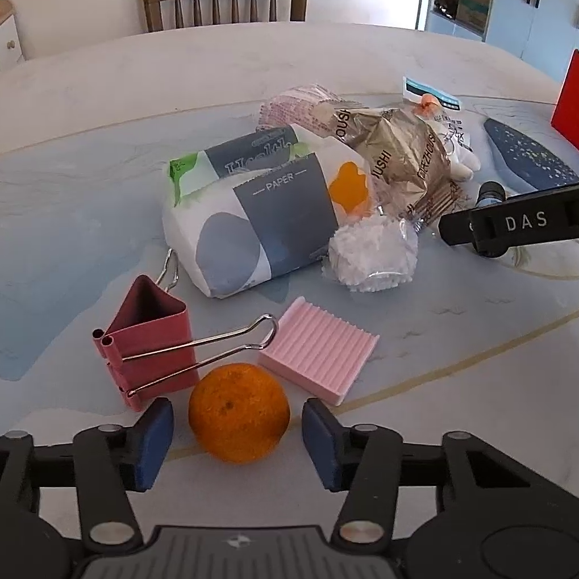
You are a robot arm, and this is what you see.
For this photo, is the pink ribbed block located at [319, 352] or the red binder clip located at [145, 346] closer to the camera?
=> red binder clip
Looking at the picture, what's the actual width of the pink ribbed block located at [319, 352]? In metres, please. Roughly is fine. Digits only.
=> 0.04
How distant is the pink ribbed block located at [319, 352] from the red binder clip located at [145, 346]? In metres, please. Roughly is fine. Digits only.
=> 0.08
